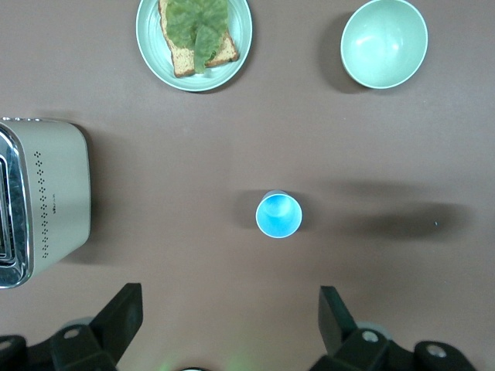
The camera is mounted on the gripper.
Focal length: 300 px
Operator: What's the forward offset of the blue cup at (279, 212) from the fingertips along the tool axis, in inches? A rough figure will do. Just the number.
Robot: 16
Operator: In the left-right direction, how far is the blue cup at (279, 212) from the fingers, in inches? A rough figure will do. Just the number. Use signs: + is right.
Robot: 3
